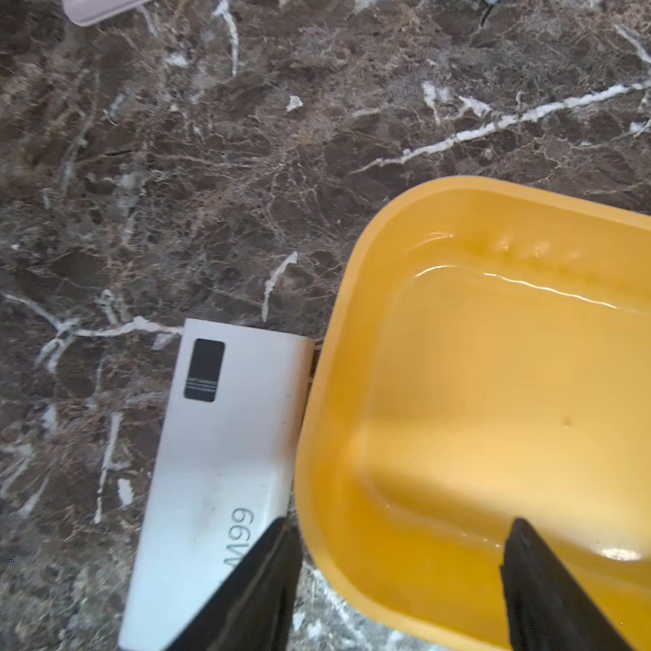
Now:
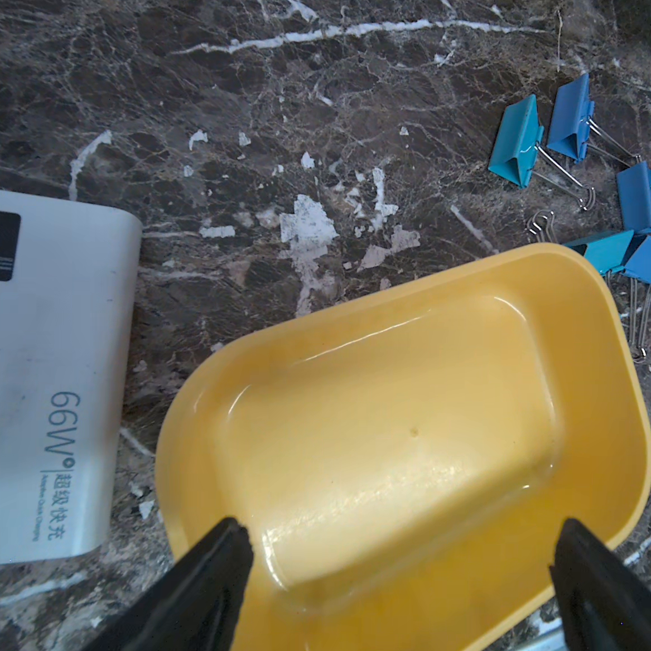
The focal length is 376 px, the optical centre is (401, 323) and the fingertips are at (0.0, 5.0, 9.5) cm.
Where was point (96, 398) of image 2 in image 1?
[265, 515]
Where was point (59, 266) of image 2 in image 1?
[248, 390]
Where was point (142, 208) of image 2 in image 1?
[316, 321]
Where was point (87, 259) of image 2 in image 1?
[267, 385]
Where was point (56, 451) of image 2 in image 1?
[231, 564]
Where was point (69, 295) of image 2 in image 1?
[253, 417]
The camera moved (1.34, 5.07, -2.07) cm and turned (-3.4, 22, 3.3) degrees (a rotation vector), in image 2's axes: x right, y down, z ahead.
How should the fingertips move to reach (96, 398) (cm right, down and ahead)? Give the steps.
Same point in image 1: (265, 515)
Lens distortion: small
Without the rotation = (265, 515) rotated by (3.4, -22, -3.3) degrees = (88, 544)
Parallax in y = 544 - 398 = 146 px
Pixels from centre = 544 - 323 = 221 px
Depth = (focal length * move down - pixels from centre * move ahead) / parallax = (376 * 5.07 - 221 * (-2.07)) / 146 = (1906.32 - (-457.47)) / 146 = 2363.79 / 146 = 16.2 cm
Right of the camera: about -13.2 cm
Down from the camera: about 3.0 cm
From the fingertips = (right, down, depth) - fingertips = (-13.2, 3.0, 16.2) - (0.0, 5.0, 9.5) = (-13.2, -2.0, 6.7) cm
Would closing now pinch that exact spot? no
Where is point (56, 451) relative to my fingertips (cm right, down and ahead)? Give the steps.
Same point in image 1: (231, 564)
Lens distortion: small
Without the rotation = (231, 564) rotated by (3.4, -22, -3.3) degrees = (42, 615)
Parallax in y = 615 - 451 = 164 px
Pixels from centre = 615 - 323 = 292 px
Depth = (focal length * move down - pixels from centre * move ahead) / parallax = (376 * 5.07 - 292 * (-2.07)) / 164 = (1906.32 - (-604.44)) / 164 = 2510.76 / 164 = 15.3 cm
Right of the camera: about -14.1 cm
Down from the camera: about 4.9 cm
From the fingertips = (right, down, depth) - fingertips = (-14.1, 4.9, 15.3) - (0.0, 5.0, 9.5) = (-14.1, -0.1, 5.8) cm
Would closing now pinch that exact spot? no
